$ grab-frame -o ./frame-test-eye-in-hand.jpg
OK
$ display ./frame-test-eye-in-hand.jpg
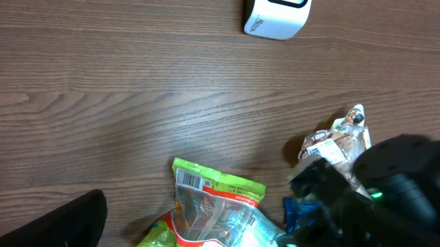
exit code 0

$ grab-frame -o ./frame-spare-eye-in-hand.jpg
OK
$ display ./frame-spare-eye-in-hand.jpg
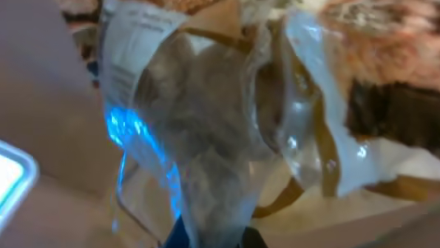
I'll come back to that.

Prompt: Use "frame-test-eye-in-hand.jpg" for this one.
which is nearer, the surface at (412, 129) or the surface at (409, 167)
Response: the surface at (409, 167)

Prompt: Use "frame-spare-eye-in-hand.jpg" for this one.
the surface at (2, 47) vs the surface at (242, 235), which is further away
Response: the surface at (2, 47)

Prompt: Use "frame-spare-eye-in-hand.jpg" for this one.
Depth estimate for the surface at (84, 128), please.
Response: 12.3 inches

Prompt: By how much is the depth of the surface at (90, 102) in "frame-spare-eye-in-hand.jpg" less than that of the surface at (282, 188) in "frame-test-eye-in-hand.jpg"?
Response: 3.2 inches

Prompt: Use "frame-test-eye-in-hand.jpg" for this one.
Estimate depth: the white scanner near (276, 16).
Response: 12.9 inches

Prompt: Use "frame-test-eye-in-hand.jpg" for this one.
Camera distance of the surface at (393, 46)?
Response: 18.1 inches

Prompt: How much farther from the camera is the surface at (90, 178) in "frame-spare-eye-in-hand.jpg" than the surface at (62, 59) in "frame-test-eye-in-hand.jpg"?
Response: 2.1 inches

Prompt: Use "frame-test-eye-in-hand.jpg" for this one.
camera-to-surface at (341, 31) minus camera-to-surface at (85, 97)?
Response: 4.7 inches

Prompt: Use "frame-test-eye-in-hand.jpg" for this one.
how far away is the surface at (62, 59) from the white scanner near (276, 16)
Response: 12.1 inches

